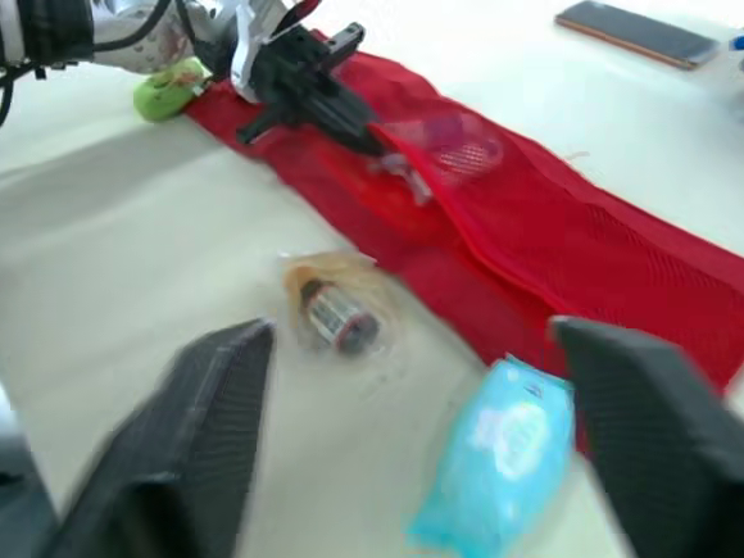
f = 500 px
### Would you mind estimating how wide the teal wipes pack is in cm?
4.8 centimetres

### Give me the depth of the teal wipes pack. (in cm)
20.8 centimetres

